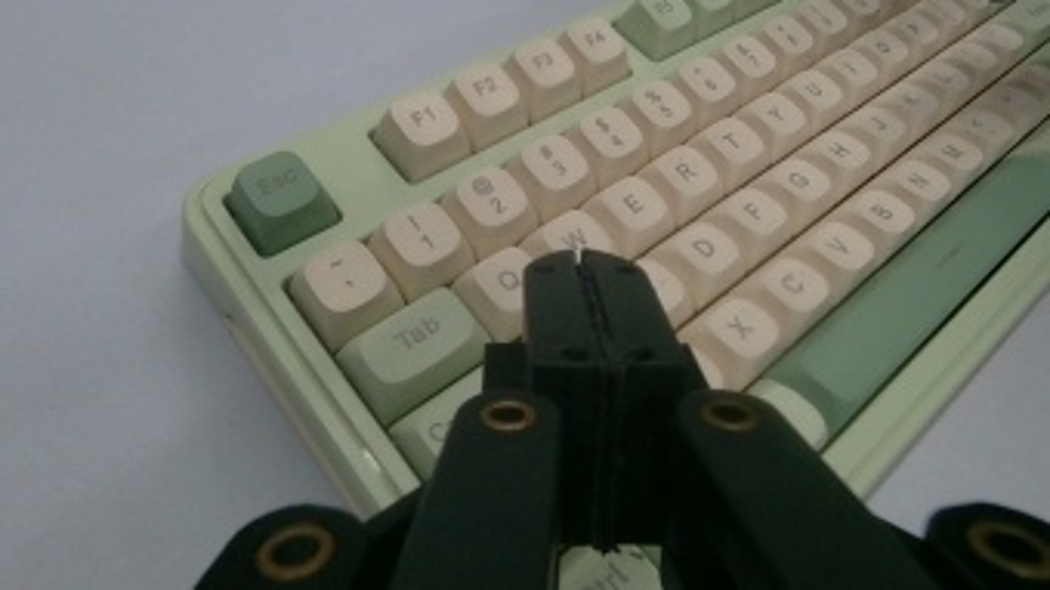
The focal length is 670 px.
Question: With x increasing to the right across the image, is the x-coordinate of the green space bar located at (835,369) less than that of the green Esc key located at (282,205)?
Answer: No

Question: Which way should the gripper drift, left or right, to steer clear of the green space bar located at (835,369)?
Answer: Left

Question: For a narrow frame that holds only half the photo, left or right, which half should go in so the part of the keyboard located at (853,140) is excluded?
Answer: Left

